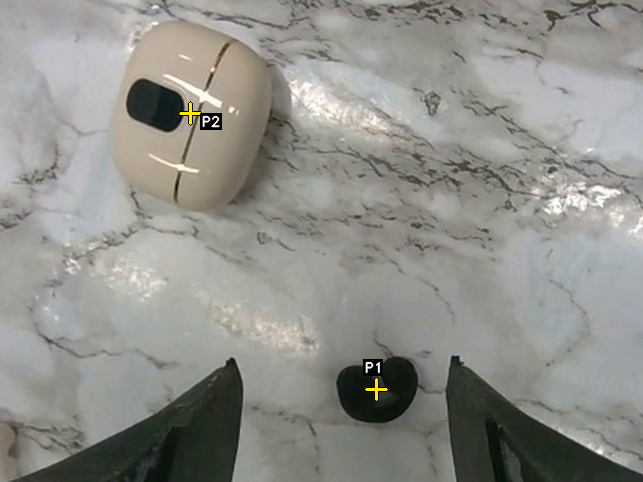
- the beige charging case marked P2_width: 4 centimeters.
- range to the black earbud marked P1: 20 centimeters.
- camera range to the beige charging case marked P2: 17 centimeters.
